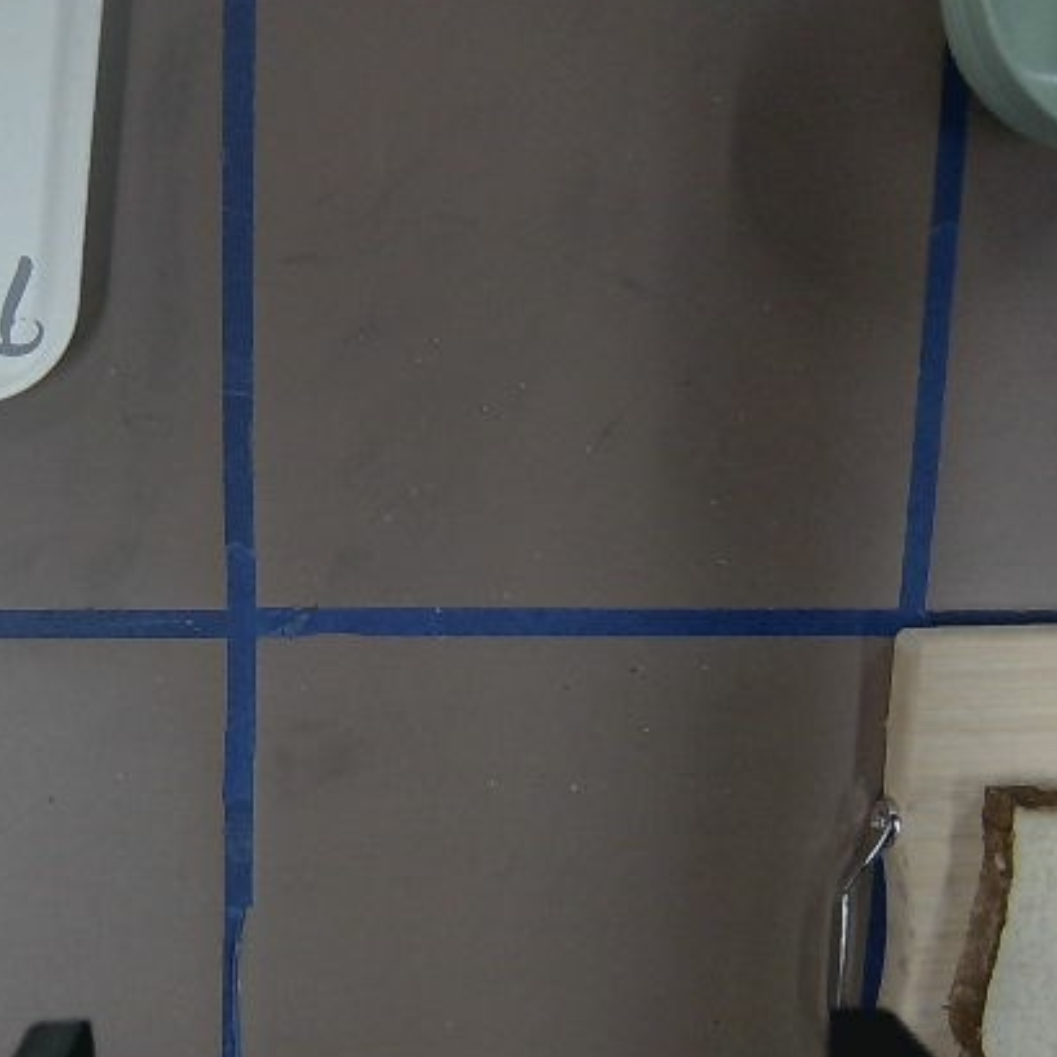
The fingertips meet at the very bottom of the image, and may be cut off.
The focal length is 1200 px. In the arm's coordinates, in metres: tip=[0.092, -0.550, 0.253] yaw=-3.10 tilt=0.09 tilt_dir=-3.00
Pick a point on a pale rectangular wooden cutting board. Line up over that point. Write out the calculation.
Pale rectangular wooden cutting board: pixel (1040, 704)
Where the gripper would land: (337, 702)
Gap right in the picture ≈ 0.244 m
Gap up in the picture ≈ -0.008 m
Picture right, in the arm's axes = (cos(yaw), sin(yaw)) = (cos(-3.10), sin(-3.10)) = (-0.999, -0.042)
Picture up, in the arm's axes = (-sin(yaw), cos(yaw)) = (0.042, -0.999)
Move = gap right · picture right + gap up · picture up = 0.244 · (-0.999, -0.042) + (-0.008) · (0.042, -0.999) = (-0.244, -0.002) m
Goal = tip + move = (0.092, -0.550) + (-0.244, -0.002) = (-0.152, -0.552) m
Length of the move = √((-0.244)² + (-0.002)²) = 0.244 m
Already lined up (within 0.02 m)? 0.244 ≥ 0.02, so no
